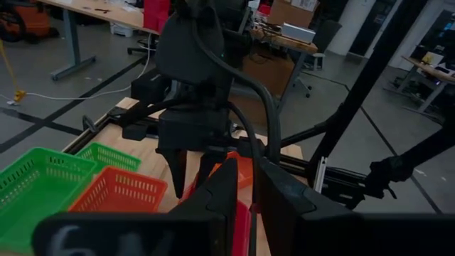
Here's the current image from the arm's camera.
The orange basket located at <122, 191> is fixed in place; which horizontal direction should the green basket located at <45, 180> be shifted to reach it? right
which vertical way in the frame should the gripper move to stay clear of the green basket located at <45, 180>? up
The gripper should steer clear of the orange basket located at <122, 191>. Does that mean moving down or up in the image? up
